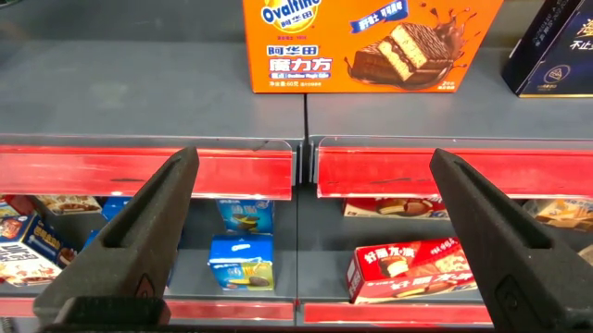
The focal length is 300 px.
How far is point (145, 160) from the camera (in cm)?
23.1
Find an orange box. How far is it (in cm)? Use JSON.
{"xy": [372, 42], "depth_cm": 23.2}
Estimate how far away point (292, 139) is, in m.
0.234
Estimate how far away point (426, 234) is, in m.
0.625
